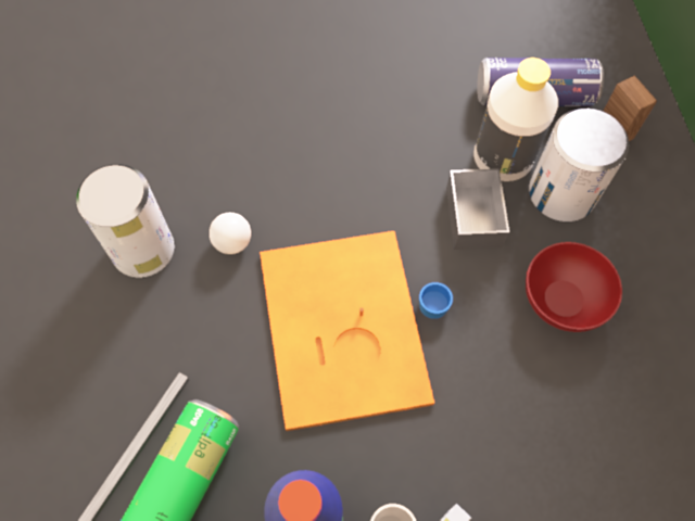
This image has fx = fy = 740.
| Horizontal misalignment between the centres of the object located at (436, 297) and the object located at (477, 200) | 11 cm |
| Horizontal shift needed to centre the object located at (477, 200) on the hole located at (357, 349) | 20 cm |
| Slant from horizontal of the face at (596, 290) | 40 degrees |
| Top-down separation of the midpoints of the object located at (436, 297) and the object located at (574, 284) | 14 cm |
